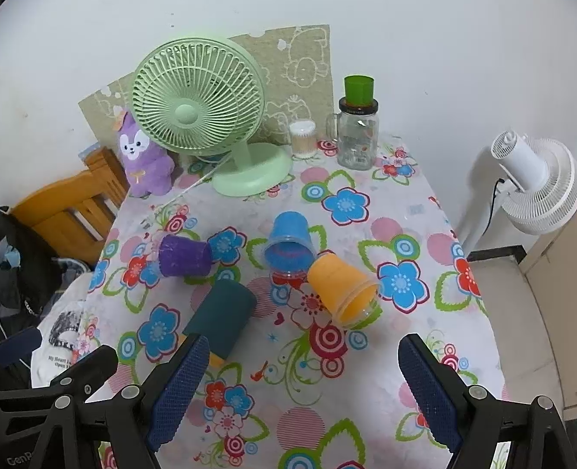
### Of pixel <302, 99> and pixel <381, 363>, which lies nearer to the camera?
Pixel <381, 363>

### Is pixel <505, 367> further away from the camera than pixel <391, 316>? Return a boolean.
True

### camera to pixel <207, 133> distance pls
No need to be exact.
About 37 centimetres

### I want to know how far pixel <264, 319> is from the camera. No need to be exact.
About 35 centimetres

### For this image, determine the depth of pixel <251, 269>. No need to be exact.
About 41 centimetres

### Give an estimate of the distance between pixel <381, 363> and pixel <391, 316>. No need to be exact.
About 7 centimetres

